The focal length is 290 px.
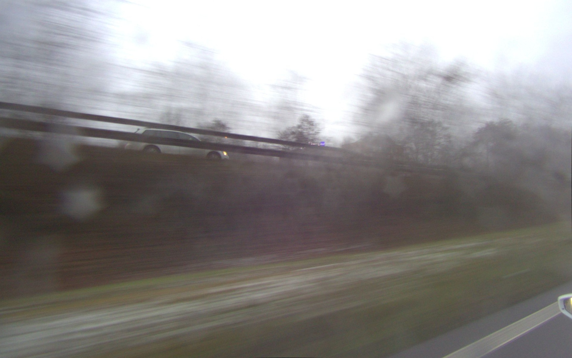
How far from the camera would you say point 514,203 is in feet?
50.8

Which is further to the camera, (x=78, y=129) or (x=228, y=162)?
(x=228, y=162)

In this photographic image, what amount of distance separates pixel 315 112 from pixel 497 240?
6.49 m

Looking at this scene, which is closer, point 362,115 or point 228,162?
point 228,162

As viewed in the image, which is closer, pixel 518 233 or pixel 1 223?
pixel 1 223

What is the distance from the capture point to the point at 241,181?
28.5 feet

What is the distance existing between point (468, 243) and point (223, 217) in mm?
6586

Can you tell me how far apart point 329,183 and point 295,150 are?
5.41ft

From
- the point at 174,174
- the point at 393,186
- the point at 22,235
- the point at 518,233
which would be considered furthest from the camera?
the point at 393,186

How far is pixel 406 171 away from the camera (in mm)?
12474

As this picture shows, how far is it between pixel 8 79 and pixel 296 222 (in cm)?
763

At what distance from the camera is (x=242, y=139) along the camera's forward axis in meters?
8.13

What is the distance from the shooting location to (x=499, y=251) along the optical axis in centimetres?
650

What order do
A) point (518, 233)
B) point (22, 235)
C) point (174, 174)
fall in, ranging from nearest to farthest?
point (22, 235), point (174, 174), point (518, 233)

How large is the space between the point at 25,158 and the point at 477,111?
15.9m

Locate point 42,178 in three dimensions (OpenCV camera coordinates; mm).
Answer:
(-5204, -60, 6204)

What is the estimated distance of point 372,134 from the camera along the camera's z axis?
11176 mm

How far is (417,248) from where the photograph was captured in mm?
7162

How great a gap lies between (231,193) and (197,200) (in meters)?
1.12

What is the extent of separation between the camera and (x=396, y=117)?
1099 centimetres

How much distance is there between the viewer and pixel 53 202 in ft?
22.6

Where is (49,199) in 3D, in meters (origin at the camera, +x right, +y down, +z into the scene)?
(-5.21, 0.38, 6.41)

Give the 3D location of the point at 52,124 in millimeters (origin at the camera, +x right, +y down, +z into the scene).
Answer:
(-5037, -1169, 6282)
